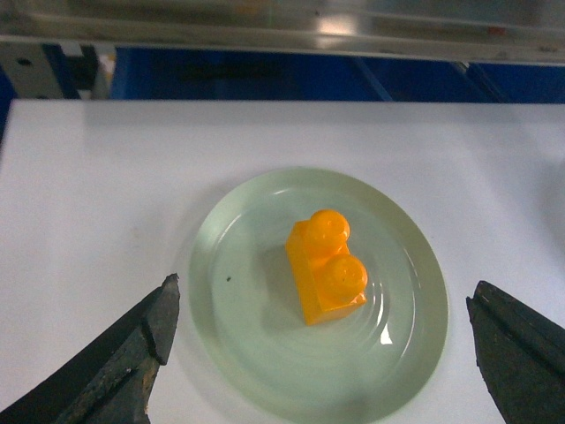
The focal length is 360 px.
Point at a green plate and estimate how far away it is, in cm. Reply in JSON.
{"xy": [255, 326], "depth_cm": 23.2}
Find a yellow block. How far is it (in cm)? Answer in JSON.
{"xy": [326, 265], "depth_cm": 21.5}
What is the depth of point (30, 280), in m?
0.224
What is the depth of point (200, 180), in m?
0.289
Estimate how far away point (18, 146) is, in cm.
27.9
